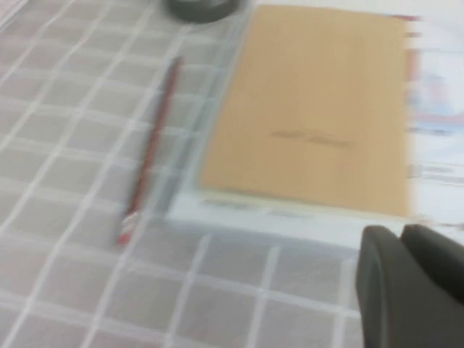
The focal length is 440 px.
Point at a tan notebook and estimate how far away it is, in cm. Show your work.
Pixel: (312, 123)
Opposite edges: (227, 92), (405, 118)
Size in pixels = sqrt((405 - 227)^2 + (118 - 92)^2) = 180 px
Real size: about 13.7 cm
Distance from the camera = focal length * real size / size in pixels = 440 * 13.7 / 180 = 33.5 cm
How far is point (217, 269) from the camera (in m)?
0.288
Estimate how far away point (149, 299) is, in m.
0.279
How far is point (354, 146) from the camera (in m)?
0.315
